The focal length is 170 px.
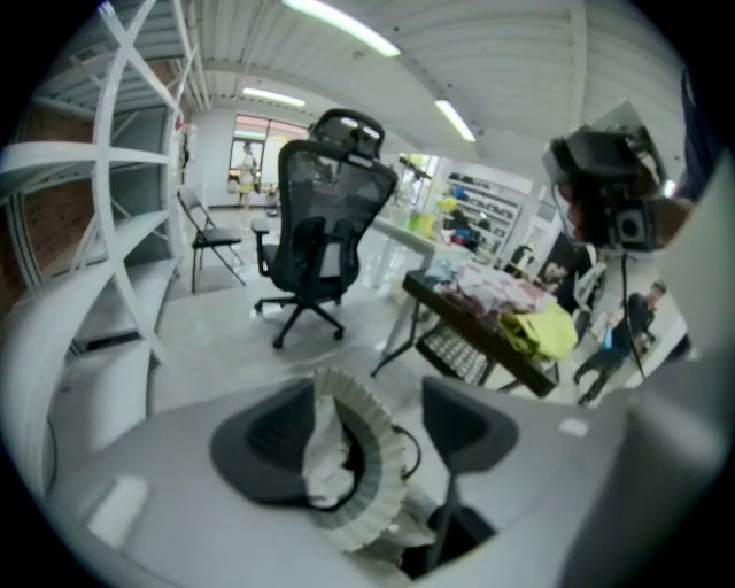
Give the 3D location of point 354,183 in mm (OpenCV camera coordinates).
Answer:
(-56, -432, 601)

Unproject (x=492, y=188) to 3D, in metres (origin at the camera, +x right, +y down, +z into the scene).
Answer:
(2.702, -2.322, 2.974)

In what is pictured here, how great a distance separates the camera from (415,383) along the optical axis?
3.152ft

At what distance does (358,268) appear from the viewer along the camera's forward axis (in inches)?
39.15

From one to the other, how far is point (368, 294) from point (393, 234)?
0.88 m

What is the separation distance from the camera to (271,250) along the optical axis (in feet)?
3.12

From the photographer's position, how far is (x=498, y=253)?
313.8 centimetres

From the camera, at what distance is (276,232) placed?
265.3 cm

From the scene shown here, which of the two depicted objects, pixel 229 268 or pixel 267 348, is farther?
pixel 229 268

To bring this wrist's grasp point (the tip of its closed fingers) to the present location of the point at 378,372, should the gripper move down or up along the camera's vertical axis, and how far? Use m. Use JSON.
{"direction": "down", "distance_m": 0.408}

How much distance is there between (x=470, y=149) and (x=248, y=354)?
5.01 m

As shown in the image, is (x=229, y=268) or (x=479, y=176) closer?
(x=229, y=268)

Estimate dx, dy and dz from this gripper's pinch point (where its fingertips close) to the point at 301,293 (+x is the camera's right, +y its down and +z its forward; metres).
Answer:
(-0.320, -0.058, 0.661)

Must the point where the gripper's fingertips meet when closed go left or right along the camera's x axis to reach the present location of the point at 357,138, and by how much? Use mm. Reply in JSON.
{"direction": "left", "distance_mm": 45}

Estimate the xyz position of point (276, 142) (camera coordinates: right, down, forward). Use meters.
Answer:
(-2.396, -3.930, 3.299)

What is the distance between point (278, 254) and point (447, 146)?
15.450 feet

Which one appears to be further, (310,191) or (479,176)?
(479,176)

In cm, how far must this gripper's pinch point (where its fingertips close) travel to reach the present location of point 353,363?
94.3

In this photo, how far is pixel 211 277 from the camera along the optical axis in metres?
1.24

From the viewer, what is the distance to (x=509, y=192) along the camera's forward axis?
2.76m

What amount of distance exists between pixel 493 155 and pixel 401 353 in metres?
4.56

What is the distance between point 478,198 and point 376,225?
3.74 meters

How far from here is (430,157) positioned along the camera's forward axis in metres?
3.76

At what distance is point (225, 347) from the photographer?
31.38 inches

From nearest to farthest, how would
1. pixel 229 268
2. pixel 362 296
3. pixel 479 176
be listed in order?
pixel 229 268, pixel 362 296, pixel 479 176

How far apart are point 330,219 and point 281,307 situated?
0.74 metres

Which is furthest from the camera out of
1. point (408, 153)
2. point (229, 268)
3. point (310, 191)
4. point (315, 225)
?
point (408, 153)
